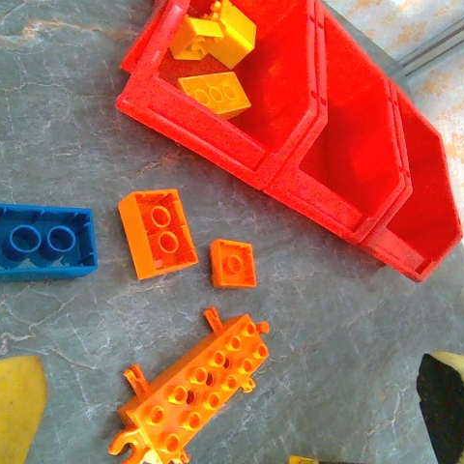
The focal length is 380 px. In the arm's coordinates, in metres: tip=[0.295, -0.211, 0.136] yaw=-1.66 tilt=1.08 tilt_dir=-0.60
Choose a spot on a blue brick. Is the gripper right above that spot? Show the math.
Blue brick: at (28, 242)
Going straight down, the gripper lands at: (54, 389)
Error right in the picture ~ -0.029 m
Error up in the picture ~ 0.063 m
Picture right, in the arm's axes = (cos(yaw), sin(yaw)) = (cos(-1.66), sin(-1.66)) = (-0.089, -0.996)
Picture up, in the arm's axes = (-sin(yaw), cos(yaw)) = (0.996, -0.089)
Move = error right * picture right + error up * picture up = -0.029 * (-0.089, -0.996) + 0.063 * (0.996, -0.089) = (0.065, 0.023) m
Target = tip + move = (0.295, -0.211) + (0.065, 0.023) = (0.360, -0.188) m
Distance to move = sqrt(0.065**2 + 0.023**2) = 0.069 m
Lined up (within 0.02 m)? 0.069 >= 0.02, so no
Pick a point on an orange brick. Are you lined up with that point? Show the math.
Orange brick: at (153, 217)
Going straight down, the gripper lands at: (54, 389)
Error right in the picture ~ 0.037 m
Error up in the picture ~ 0.097 m
Picture right, in the arm's axes = (cos(yaw), sin(yaw)) = (cos(-1.66), sin(-1.66)) = (-0.089, -0.996)
Picture up, in the arm's axes = (-sin(yaw), cos(yaw)) = (0.996, -0.089)
Move = error right * picture right + error up * picture up = 0.037 * (-0.089, -0.996) + 0.097 * (0.996, -0.089) = (0.093, -0.045) m
Target = tip + move = (0.295, -0.211) + (0.093, -0.045) = (0.388, -0.256) m
Distance to move = sqrt(0.093**2 + (-0.045)**2) = 0.103 m
Lined up (within 0.02 m)? 0.103 >= 0.02, so no
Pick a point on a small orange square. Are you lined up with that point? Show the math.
Small orange square: at (232, 256)
Going straight down, the gripper lands at: (54, 389)
Error right in the picture ~ 0.101 m
Error up in the picture ~ 0.087 m
Picture right, in the arm's axes = (cos(yaw), sin(yaw)) = (cos(-1.66), sin(-1.66)) = (-0.089, -0.996)
Picture up, in the arm's axes = (-sin(yaw), cos(yaw)) = (0.996, -0.089)
Move = error right * picture right + error up * picture up = 0.101 * (-0.089, -0.996) + 0.087 * (0.996, -0.089) = (0.078, -0.108) m
Target = tip + move = (0.295, -0.211) + (0.078, -0.108) = (0.373, -0.319) m
Distance to move = sqrt(0.078**2 + (-0.108)**2) = 0.133 m
Lined up (within 0.02 m)? 0.133 >= 0.02, so no
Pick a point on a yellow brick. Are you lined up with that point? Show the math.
Yellow brick: at (193, 34)
Going straight down, the gripper lands at: (54, 389)
Error right in the picture ~ 0.045 m
Error up in the picture ~ 0.242 m
Picture right, in the arm's axes = (cos(yaw), sin(yaw)) = (cos(-1.66), sin(-1.66)) = (-0.089, -0.996)
Picture up, in the arm's axes = (-sin(yaw), cos(yaw)) = (0.996, -0.089)
Move = error right * picture right + error up * picture up = 0.045 * (-0.089, -0.996) + 0.242 * (0.996, -0.089) = (0.237, -0.066) m
Target = tip + move = (0.295, -0.211) + (0.237, -0.066) = (0.532, -0.277) m
Distance to move = sqrt(0.237**2 + (-0.066)**2) = 0.246 m
Lined up (within 0.02 m)? 0.246 >= 0.02, so no
